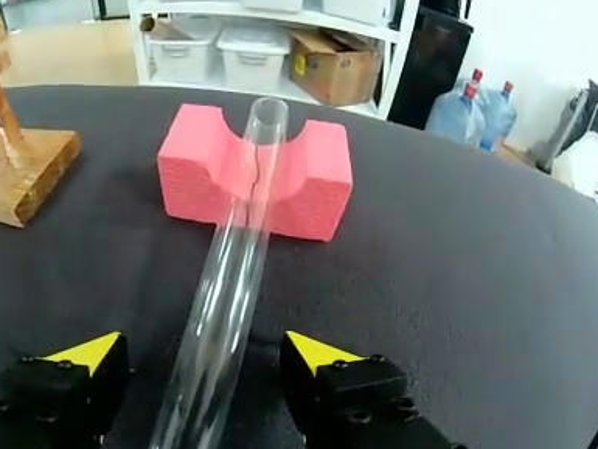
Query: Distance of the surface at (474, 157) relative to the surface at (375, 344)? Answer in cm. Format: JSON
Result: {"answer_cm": 20.0}
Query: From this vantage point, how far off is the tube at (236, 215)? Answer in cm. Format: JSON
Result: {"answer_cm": 13.5}
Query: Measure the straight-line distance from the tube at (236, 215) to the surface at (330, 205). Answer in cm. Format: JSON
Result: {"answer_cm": 4.0}
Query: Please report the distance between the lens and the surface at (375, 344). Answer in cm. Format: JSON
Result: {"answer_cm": 13.0}
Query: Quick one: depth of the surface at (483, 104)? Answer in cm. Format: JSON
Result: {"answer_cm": 134.4}
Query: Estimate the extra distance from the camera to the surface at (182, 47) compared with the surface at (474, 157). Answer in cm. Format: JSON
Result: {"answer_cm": 96.0}
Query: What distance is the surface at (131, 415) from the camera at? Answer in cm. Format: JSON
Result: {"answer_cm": 8.8}
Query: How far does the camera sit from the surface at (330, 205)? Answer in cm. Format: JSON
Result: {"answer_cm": 14.0}
